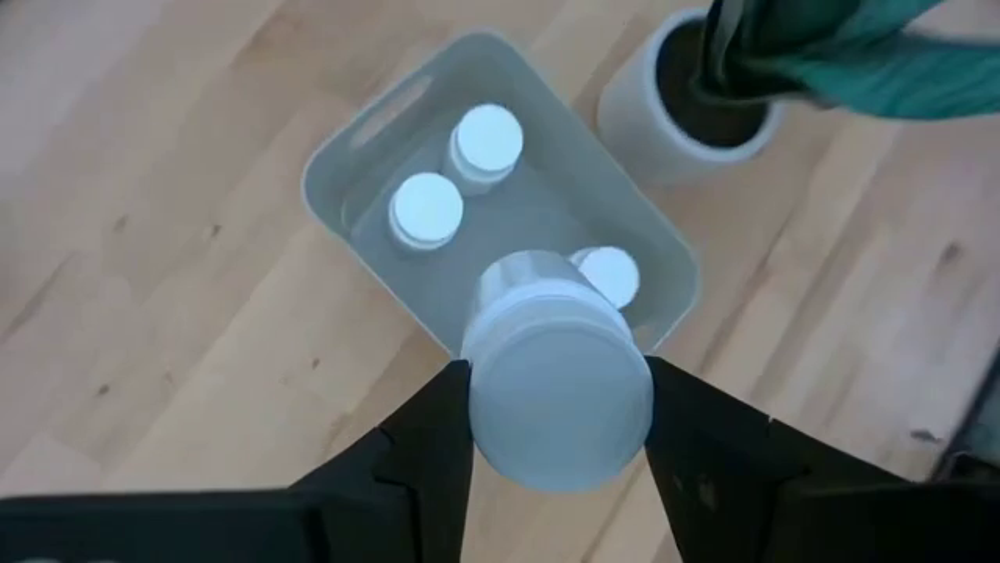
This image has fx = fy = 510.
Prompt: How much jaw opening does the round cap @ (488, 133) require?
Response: 3.5 cm

